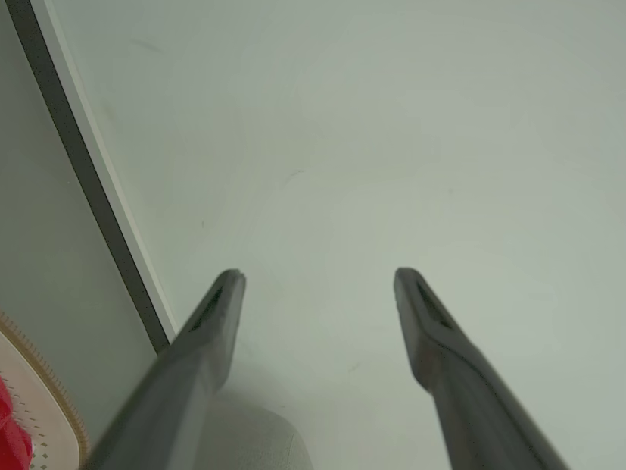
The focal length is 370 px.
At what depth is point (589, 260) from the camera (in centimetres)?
60.0

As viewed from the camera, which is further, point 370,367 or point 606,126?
point 370,367

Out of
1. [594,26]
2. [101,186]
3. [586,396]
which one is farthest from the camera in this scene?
[586,396]

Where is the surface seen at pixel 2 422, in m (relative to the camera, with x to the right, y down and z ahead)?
(-0.328, 0.198, 0.365)

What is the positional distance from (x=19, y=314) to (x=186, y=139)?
35.0 cm

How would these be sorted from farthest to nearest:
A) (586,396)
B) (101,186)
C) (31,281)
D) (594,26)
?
1. (586,396)
2. (101,186)
3. (31,281)
4. (594,26)

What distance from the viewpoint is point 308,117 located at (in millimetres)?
548

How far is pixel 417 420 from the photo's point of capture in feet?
2.67

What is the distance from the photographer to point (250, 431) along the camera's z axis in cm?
66.4

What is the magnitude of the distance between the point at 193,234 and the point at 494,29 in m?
0.55

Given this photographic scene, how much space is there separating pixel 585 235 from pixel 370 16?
18.35 inches

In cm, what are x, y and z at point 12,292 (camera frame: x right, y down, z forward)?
(-41.7, 8.0, 49.5)

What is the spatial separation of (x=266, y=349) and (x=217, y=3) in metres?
0.61

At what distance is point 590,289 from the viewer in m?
0.62

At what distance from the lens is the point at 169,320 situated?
0.75m

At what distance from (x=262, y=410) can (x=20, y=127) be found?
2.389ft

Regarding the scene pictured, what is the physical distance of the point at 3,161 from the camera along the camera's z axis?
1.631 feet

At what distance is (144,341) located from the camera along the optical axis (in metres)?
0.78

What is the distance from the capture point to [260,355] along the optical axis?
0.78 metres

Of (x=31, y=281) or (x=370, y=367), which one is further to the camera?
(x=370, y=367)

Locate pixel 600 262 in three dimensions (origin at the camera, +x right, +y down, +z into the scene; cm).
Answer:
(47.3, 4.5, 59.8)

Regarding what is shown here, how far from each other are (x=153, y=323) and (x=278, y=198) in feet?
1.32

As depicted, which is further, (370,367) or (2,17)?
(370,367)
